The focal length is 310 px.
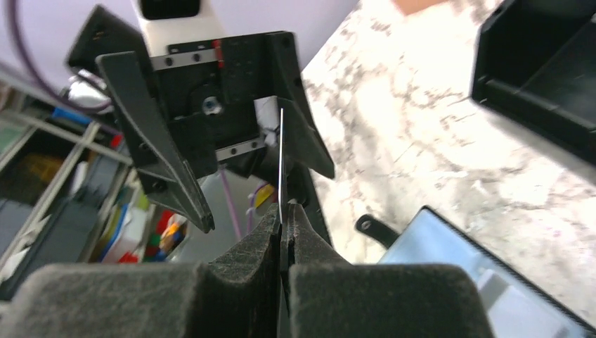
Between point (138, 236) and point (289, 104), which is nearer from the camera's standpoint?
point (289, 104)

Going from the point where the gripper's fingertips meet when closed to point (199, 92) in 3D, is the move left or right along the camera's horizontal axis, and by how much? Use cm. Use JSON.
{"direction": "left", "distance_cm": 7.0}

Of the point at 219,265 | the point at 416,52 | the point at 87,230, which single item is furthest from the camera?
the point at 87,230

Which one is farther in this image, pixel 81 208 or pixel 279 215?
pixel 81 208

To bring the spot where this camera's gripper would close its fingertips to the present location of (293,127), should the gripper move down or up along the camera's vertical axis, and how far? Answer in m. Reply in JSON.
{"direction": "up", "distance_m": 0.053}

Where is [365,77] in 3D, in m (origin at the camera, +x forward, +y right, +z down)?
(0.482, 0.103, -0.147)

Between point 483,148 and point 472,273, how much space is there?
0.382 ft

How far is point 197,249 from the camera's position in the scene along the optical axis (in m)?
0.74

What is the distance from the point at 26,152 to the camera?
2.12 metres

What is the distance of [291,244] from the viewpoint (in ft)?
0.30

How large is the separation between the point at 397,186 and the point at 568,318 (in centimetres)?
18.3

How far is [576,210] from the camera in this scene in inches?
8.29

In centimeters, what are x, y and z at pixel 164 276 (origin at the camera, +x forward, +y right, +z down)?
(3.3, -1.5, 1.1)

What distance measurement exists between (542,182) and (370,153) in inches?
7.71

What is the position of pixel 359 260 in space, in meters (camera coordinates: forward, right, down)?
(0.343, 0.067, 0.100)

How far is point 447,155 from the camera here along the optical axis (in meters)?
0.31

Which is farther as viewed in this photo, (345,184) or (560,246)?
(345,184)

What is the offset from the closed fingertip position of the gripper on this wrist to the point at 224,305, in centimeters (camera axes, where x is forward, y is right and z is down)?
(-10.9, -0.3, -0.1)

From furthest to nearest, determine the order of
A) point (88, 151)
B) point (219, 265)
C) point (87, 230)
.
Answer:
point (88, 151) > point (87, 230) > point (219, 265)

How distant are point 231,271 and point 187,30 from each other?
204mm

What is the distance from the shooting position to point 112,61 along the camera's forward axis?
0.18 meters

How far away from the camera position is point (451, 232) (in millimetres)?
261

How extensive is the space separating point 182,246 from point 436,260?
0.72m

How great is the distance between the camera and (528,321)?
19.8 centimetres

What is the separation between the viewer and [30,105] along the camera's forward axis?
7.070ft

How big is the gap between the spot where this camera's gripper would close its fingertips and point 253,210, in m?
0.44

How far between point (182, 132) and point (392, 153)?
246 mm
